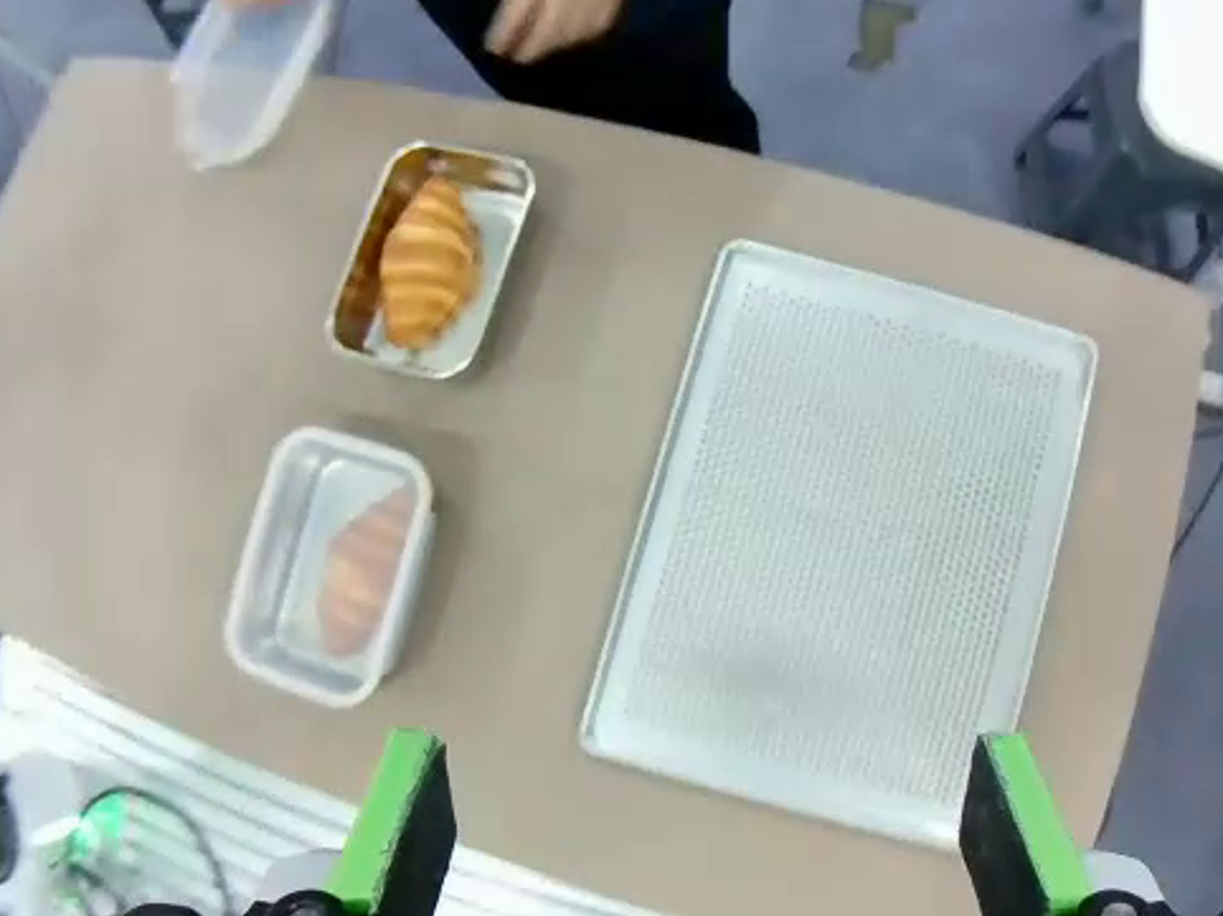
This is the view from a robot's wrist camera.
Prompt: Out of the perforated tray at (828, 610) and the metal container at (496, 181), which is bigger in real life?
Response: perforated tray

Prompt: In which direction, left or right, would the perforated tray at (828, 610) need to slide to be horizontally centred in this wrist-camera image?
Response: left

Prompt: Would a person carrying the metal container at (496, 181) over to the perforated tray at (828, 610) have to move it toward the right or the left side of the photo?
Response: right

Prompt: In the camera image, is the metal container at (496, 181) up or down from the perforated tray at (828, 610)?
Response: up

